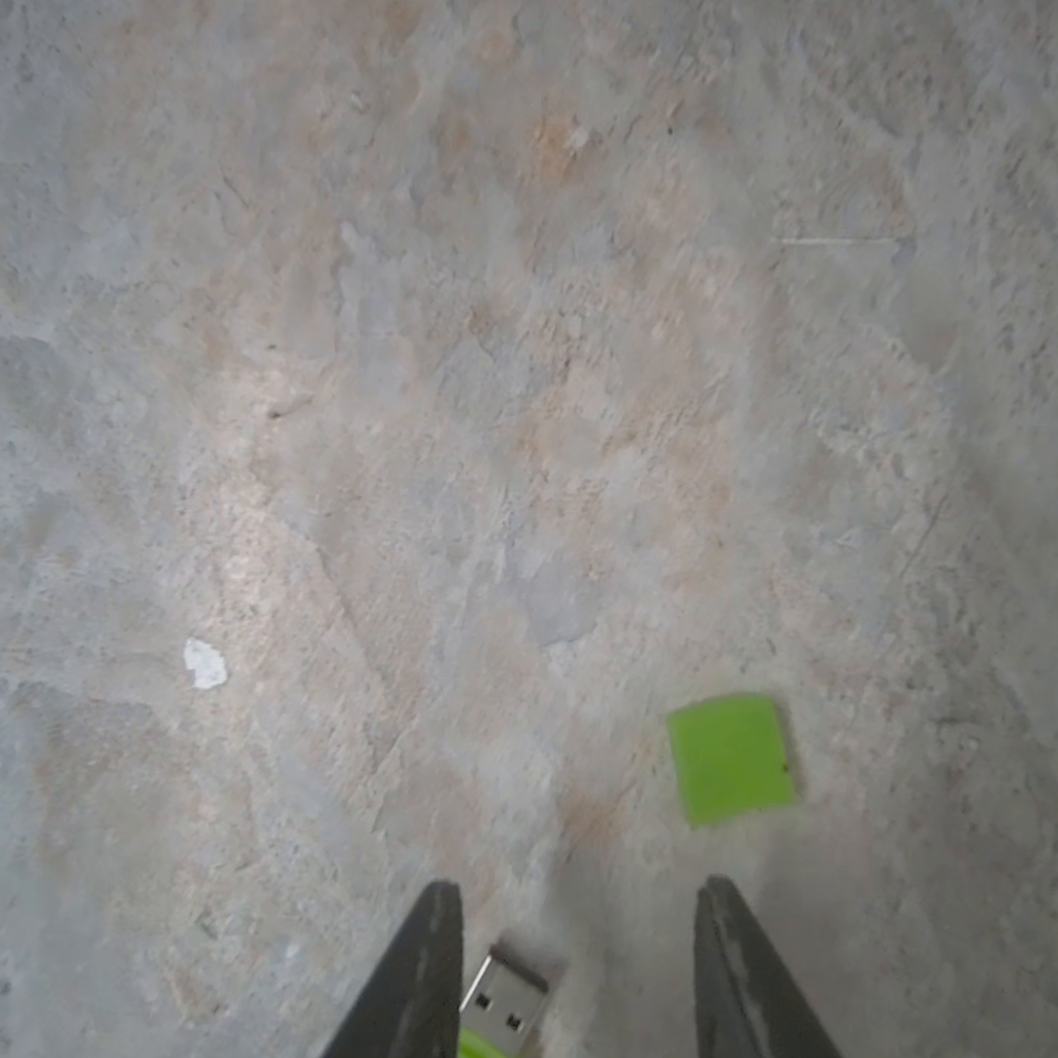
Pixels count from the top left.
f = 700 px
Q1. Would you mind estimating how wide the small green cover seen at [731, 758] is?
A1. Roughly 0.02 m

